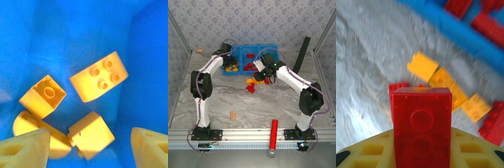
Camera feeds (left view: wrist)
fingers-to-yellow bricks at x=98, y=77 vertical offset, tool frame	up by 17 mm
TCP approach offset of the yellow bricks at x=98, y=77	61 mm
